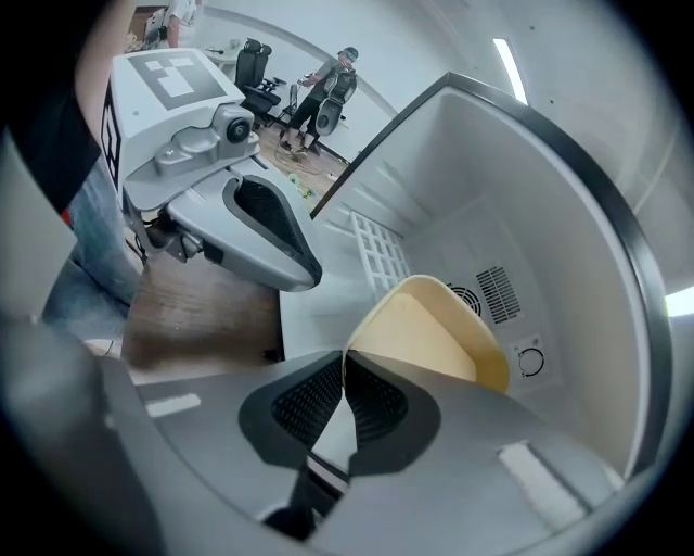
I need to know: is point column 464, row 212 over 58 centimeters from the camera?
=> No.
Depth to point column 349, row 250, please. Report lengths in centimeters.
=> 33.8 centimeters.
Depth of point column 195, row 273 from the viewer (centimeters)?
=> 27.2 centimeters.
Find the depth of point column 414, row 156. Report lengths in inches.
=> 6.7 inches.
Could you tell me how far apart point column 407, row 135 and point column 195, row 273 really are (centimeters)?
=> 43.5 centimeters.
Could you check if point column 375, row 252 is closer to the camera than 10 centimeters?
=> No.
